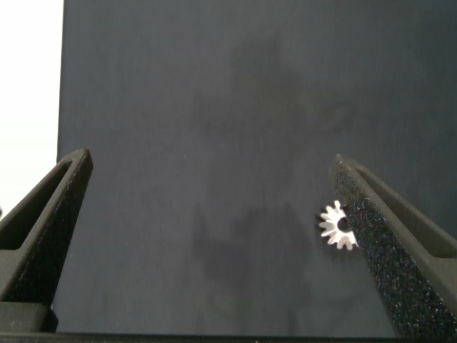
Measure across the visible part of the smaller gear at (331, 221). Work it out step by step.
Physical size ≈ 4.2 cm
Edges: (326, 208), (342, 246)
Size in pixels = √((342 - 326)² + (246 - 208)²) = 41 px
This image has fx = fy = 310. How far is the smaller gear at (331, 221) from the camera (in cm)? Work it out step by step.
Distance from the camera = focal length × physical size / size in pixels = 310 × 4.2 / 41 = 31.8 cm
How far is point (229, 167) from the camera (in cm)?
38.0
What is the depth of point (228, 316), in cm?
36.3
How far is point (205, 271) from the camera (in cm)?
37.5
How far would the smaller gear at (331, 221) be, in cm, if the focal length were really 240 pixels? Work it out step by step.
Distance from the camera = focal length × physical size / size in pixels = 240 × 4.2 / 41 = 24.6 cm
